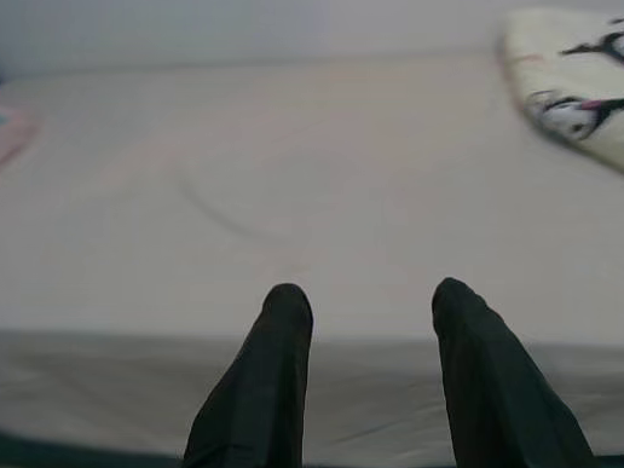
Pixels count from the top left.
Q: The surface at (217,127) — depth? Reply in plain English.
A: Depth: 37.3 in.
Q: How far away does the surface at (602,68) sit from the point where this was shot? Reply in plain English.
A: Estimated at 34.1 in.
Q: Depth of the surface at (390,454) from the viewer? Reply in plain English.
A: Somewhere near 23.7 in.
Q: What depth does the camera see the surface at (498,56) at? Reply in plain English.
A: Roughly 41.9 in.
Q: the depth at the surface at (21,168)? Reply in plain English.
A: Roughly 36.9 in from the viewpoint.
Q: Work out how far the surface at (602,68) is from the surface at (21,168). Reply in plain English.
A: 42.3 in
